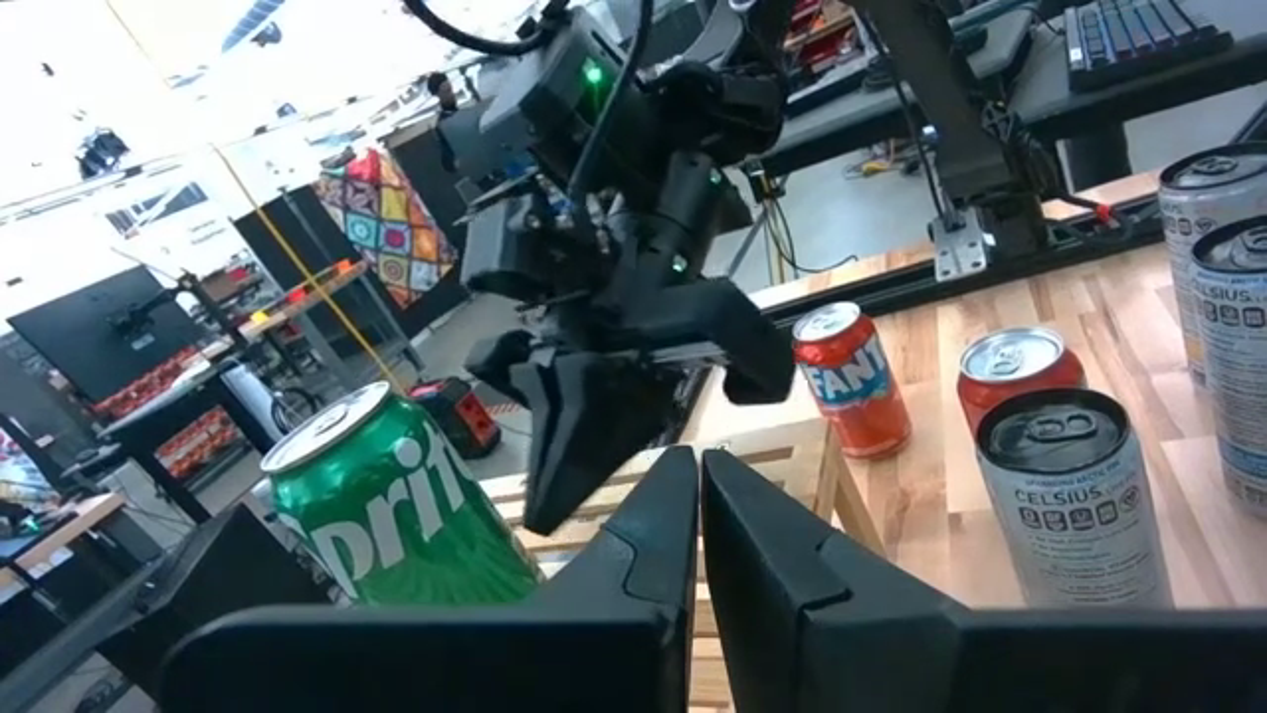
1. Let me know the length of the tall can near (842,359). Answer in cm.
13.0cm
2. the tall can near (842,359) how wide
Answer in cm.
5.9cm
